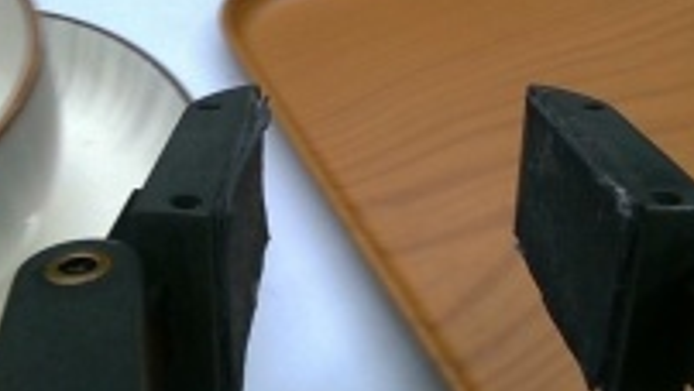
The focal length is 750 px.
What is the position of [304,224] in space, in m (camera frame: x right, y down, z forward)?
(-0.012, 0.008, 0.216)

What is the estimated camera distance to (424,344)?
0.179 meters

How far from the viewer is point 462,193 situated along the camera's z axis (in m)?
0.220

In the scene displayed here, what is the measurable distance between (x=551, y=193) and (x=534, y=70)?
0.165 m

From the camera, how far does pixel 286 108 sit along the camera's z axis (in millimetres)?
242

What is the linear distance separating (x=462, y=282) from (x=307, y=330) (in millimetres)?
43

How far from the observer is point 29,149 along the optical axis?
0.155 meters

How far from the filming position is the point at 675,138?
234 mm

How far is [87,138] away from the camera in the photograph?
0.747ft

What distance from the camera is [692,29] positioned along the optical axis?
270mm

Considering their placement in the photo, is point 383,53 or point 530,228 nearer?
point 530,228

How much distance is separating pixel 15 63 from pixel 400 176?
110 millimetres

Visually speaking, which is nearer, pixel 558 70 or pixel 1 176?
pixel 1 176

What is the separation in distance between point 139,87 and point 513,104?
0.119 metres

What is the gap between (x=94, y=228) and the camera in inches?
8.30

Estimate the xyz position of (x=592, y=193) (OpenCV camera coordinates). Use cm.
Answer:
(2.9, 0.0, 8.7)

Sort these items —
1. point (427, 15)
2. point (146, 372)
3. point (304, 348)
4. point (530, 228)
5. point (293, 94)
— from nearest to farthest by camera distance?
point (146, 372), point (530, 228), point (304, 348), point (293, 94), point (427, 15)

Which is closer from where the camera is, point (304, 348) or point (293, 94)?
point (304, 348)

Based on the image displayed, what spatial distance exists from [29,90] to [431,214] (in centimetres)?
11.3

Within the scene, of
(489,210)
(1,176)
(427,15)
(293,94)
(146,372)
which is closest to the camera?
(146,372)

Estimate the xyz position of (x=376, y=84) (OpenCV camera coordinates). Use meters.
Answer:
(0.010, -0.038, 0.251)

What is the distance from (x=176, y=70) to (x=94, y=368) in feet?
0.692

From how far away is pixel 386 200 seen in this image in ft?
0.714
